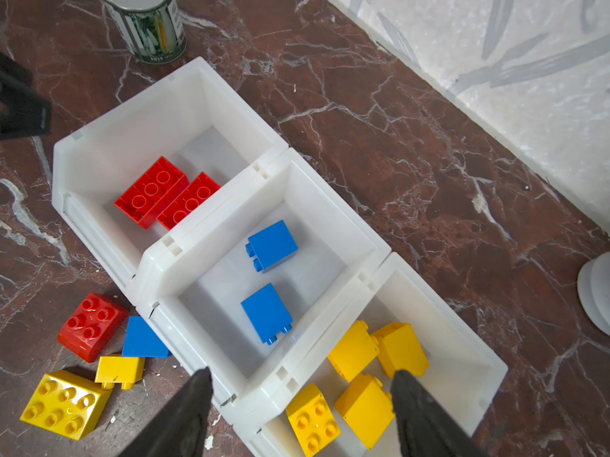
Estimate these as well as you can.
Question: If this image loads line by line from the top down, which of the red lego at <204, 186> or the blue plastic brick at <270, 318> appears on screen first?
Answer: the red lego

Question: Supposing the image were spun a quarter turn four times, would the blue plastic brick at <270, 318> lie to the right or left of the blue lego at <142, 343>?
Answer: right

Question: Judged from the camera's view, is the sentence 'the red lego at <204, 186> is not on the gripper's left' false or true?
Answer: false

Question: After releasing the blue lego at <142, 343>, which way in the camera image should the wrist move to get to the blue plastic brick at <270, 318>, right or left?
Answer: right

